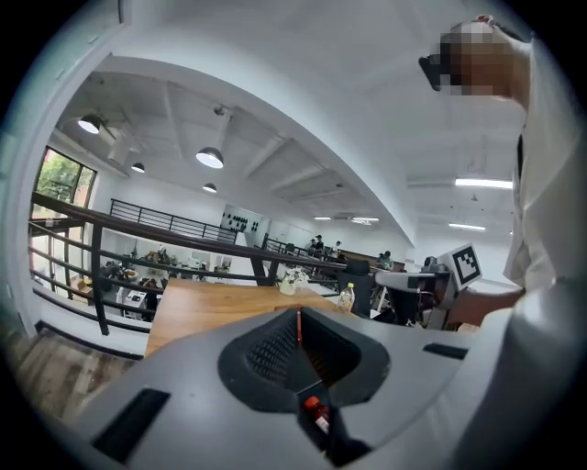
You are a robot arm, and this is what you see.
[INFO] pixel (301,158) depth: 152 inches
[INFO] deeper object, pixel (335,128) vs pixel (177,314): Pixel (335,128)
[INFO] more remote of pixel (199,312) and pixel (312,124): Pixel (312,124)
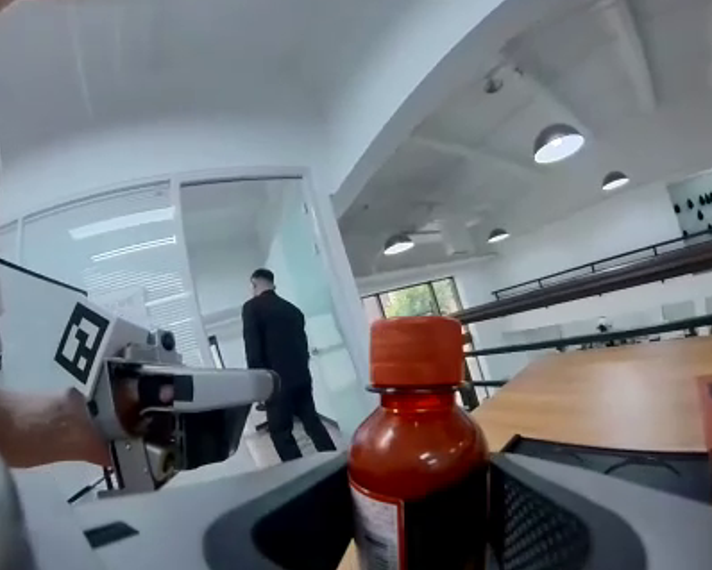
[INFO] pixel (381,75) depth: 59 inches
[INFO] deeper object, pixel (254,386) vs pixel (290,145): Pixel (290,145)
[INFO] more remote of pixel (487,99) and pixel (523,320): Pixel (523,320)
